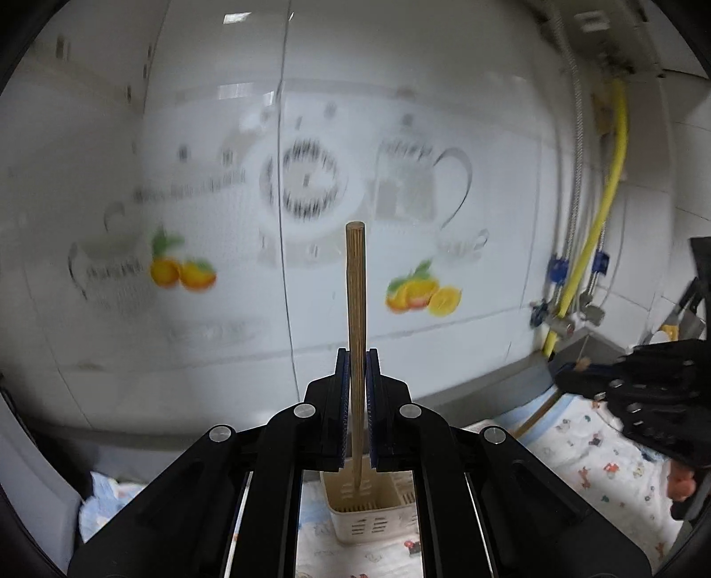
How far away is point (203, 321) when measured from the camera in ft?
0.74

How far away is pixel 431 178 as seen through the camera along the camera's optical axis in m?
0.25

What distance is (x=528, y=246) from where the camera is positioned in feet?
1.08

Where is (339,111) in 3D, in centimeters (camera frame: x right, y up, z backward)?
(-1.6, 15.1, -20.1)

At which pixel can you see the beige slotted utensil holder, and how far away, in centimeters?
(369, 511), 17.6 centimeters

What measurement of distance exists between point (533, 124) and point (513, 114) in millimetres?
45

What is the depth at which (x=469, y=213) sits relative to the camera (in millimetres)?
278

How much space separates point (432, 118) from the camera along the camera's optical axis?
0.745 ft

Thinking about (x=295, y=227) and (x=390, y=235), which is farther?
(x=390, y=235)

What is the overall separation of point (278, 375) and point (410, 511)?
197 mm

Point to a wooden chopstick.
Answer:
(356, 303)

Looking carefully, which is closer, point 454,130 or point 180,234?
point 180,234

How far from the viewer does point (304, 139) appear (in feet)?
0.66

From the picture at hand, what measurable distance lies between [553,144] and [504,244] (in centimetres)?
18.9

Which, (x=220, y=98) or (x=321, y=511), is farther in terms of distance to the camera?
(x=321, y=511)

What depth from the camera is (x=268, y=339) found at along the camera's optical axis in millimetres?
254

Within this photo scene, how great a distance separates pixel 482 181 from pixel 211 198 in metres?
0.28

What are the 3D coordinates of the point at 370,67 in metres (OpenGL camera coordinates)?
(0.011, 0.201, -0.191)

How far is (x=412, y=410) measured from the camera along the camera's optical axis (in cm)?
7.8
